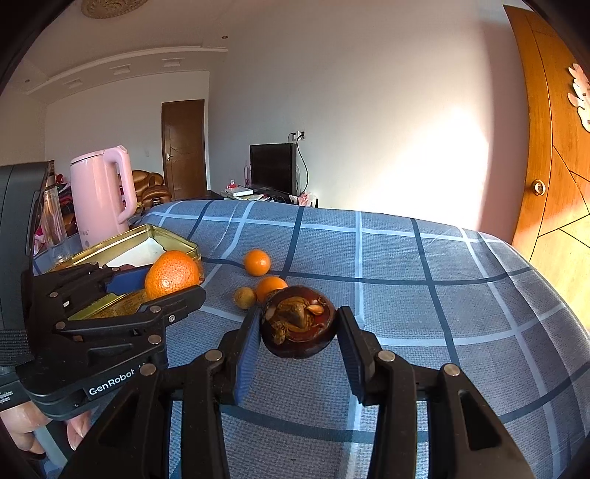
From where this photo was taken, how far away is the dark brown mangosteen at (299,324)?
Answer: Somewhere near 0.103 meters.
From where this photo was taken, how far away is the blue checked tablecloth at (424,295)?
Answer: Somewhere near 0.259 meters.
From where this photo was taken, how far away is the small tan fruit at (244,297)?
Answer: Somewhere near 0.241 meters.
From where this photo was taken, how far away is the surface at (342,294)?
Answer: Somewhere near 0.276 meters.
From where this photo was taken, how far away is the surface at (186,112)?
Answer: Somewhere near 3.332 meters.
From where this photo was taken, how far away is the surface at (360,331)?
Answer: Somewhere near 0.091 meters.
